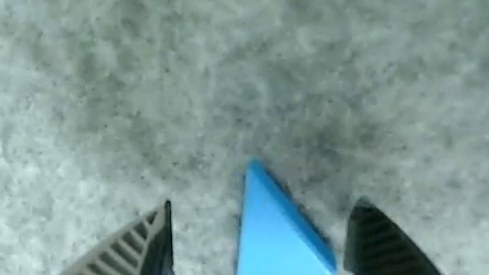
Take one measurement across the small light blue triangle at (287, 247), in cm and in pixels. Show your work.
Real size ~ 2.4 cm
Edges: (239, 243), (333, 252)
Apparent size = sqrt((333 - 239)**2 + (252 - 243)**2) = 94 px
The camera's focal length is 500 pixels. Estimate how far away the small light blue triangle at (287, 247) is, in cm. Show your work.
Distance = focal length * real size / apparent size = 500 * 2.4 / 94 = 12.8 cm
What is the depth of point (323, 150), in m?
0.119
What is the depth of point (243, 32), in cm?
11.4
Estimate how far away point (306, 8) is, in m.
0.109
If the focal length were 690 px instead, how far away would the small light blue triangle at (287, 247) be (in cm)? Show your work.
Distance = focal length * real size / apparent size = 690 * 2.4 / 94 = 17.6 cm
